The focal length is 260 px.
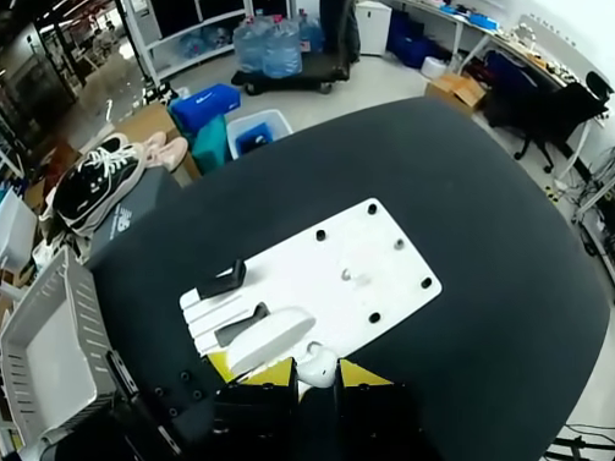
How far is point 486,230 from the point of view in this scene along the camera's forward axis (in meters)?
0.334

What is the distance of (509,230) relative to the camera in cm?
33.4

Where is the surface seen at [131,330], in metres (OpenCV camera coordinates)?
(-0.252, 0.132, 0.282)

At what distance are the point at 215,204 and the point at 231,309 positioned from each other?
0.166m

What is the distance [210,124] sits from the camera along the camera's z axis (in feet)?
3.872

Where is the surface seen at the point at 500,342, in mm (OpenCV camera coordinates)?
(262, 143, 252)

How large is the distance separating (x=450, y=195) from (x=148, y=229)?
487 mm

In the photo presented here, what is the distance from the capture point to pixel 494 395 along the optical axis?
21.7cm

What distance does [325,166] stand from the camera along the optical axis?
1.304 ft

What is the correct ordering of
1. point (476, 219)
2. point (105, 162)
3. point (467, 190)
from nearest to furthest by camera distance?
point (476, 219), point (467, 190), point (105, 162)

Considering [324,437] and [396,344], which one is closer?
[324,437]

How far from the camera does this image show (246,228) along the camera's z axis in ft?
1.142

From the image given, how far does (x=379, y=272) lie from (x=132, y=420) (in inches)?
11.32

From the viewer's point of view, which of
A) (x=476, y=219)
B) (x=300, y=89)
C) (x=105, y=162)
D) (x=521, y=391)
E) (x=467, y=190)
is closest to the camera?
(x=521, y=391)

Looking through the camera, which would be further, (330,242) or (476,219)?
(476,219)

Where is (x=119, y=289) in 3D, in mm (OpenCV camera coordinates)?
(-293, 80, 314)

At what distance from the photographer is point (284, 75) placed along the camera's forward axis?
1640mm

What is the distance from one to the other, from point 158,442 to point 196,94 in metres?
1.480

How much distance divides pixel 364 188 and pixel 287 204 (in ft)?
0.378

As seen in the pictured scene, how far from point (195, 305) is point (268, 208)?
165 mm

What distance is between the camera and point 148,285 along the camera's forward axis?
31.4 centimetres

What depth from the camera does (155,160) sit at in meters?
0.705

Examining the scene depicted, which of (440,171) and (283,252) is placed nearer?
(283,252)
